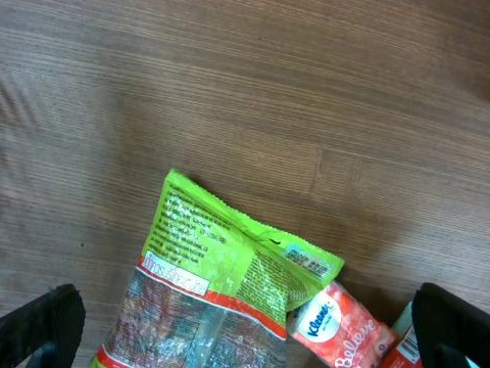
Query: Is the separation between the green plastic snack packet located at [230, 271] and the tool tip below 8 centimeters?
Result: no
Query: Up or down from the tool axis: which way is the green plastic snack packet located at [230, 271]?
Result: down
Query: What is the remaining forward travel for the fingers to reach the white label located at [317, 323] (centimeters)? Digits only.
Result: 10
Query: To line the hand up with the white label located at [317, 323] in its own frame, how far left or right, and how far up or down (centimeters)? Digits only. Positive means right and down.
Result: 5, 13
